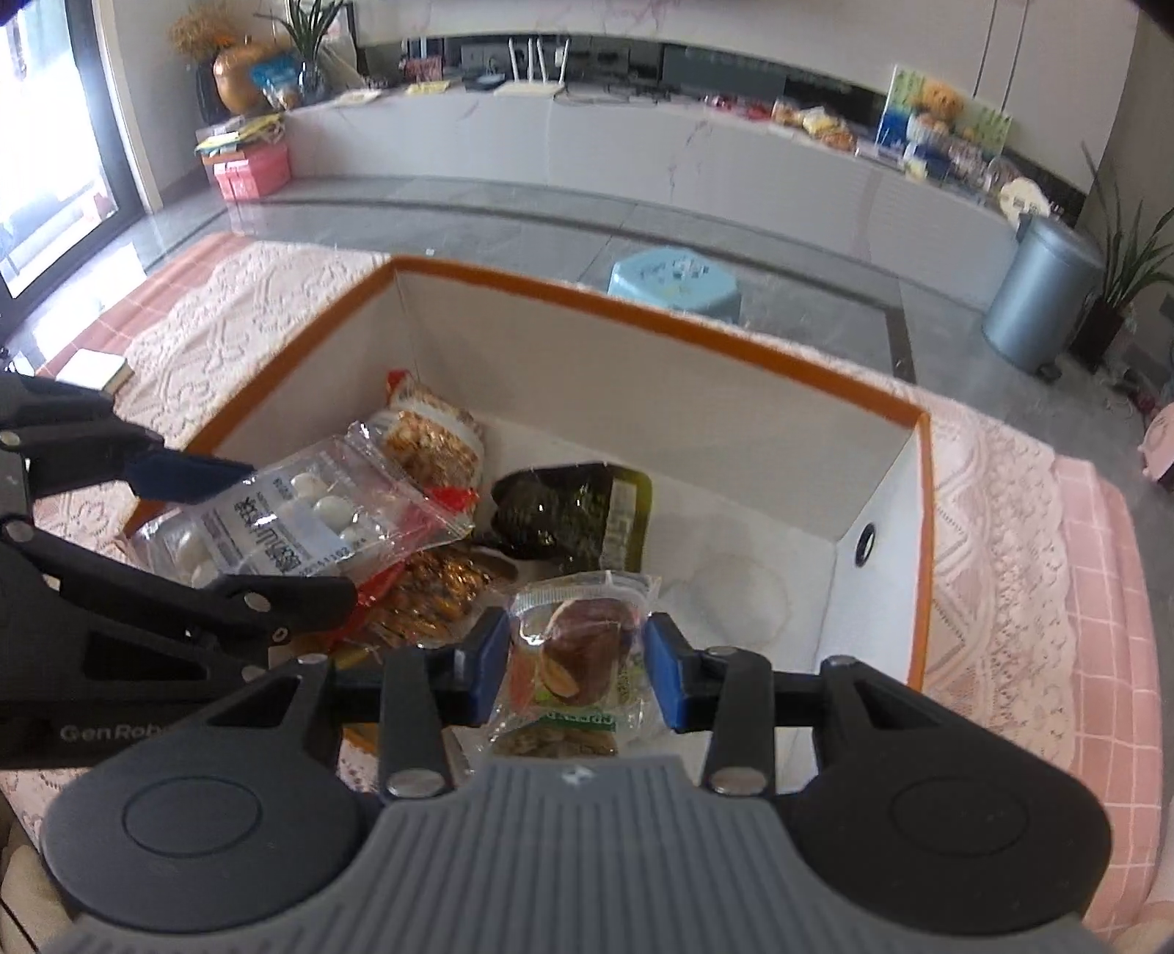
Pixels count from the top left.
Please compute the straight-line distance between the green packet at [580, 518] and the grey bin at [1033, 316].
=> It's about 1422mm.
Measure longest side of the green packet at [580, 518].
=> It comes to about 81mm.
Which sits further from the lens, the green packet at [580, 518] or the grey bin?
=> That would be the grey bin.
